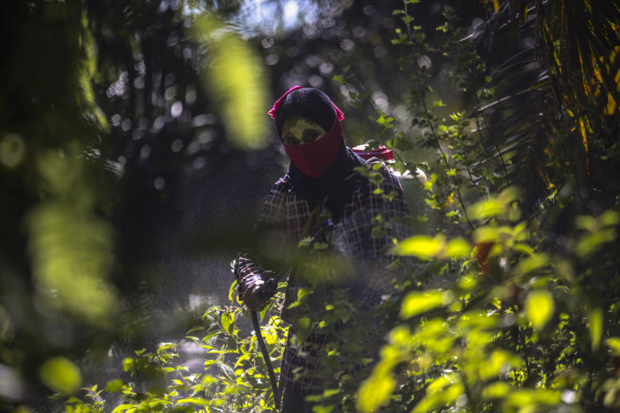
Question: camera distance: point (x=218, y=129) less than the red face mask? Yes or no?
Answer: Yes.

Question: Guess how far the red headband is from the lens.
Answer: The depth is 2.23 meters.

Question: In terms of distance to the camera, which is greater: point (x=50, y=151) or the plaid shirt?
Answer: That would be the plaid shirt.

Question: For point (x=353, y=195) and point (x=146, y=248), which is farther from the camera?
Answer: The more distant is point (x=353, y=195).

